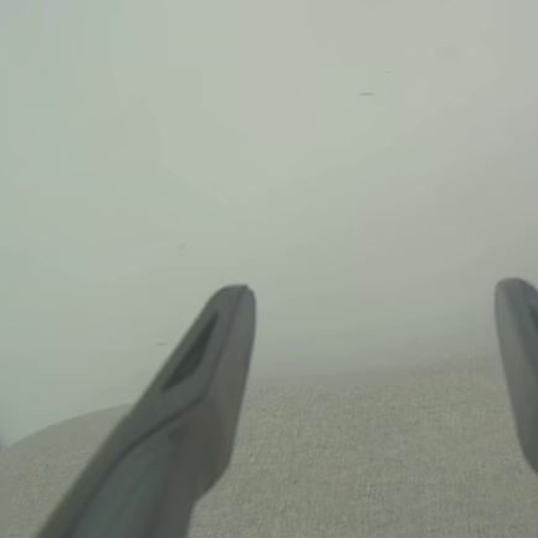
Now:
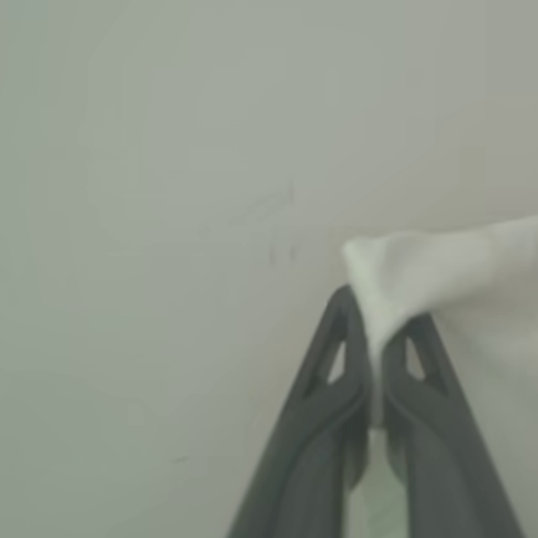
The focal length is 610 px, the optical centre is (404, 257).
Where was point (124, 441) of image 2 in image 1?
[303, 102]
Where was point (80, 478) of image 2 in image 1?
[269, 123]
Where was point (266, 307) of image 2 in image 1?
[415, 24]
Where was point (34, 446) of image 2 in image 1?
[249, 90]
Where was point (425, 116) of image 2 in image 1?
out of view
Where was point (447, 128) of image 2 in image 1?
out of view
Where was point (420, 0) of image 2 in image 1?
out of view
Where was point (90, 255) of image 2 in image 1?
out of view
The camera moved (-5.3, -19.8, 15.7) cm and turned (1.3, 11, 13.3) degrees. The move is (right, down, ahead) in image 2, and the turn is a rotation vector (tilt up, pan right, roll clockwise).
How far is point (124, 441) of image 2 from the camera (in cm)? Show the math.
In image 1: (303, 102)
Lens distortion: small
Without the rotation = (303, 102) rotated by (-1.3, -11, -13.3) degrees = (145, 151)
Shift in y = 151 - 441 = -290 px
Pixels from centre = 151 - 257 = -106 px
Depth = (focal length · move down - pixels from centre · move ahead) / shift = (610 · (-19.8) - (-106) · 15.7) / (-290) = (-12078 - (-1664.2)) / (-290) = -10413.8 / (-290) = 35.9 cm
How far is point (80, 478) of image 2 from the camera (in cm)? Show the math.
In image 1: (269, 123)
Lens distortion: small
Without the rotation = (269, 123) rotated by (-1.3, -11, -13.3) degrees = (113, 180)
Shift in y = 180 - 478 = -298 px
Pixels from centre = 180 - 257 = -77 px
Depth = (focal length · move down - pixels from centre · move ahead) / shift = (610 · (-19.8) - (-77) · 15.7) / (-298) = (-12078 - (-1208.9)) / (-298) = -10869.1 / (-298) = 36.5 cm
